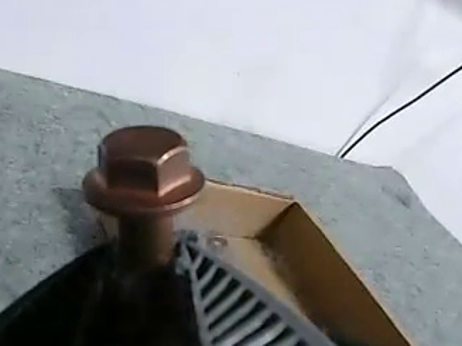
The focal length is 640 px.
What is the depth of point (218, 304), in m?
0.107
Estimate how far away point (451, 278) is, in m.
0.591
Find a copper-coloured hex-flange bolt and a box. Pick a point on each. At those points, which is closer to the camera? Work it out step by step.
Copper-coloured hex-flange bolt: at (143, 181), depth ≈ 11.7 cm
Box: at (279, 243), depth ≈ 45.6 cm
Compare the depths: 11.7 < 45.6
Closer: copper-coloured hex-flange bolt
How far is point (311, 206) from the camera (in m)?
0.568
